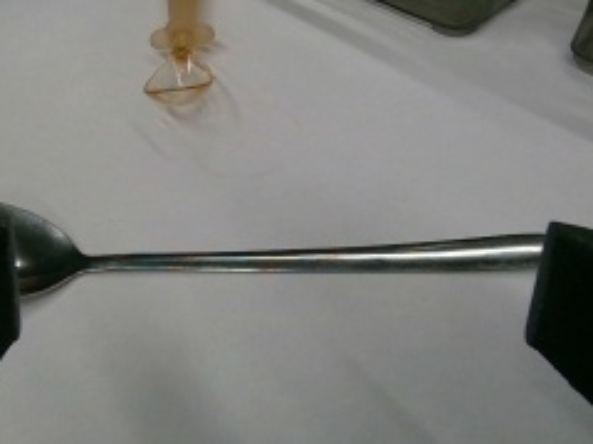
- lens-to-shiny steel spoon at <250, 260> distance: 6.3 inches
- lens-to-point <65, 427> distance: 5.1 inches
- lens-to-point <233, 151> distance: 7.4 inches
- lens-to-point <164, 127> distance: 7.8 inches
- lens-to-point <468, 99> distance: 7.9 inches
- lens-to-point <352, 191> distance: 6.9 inches
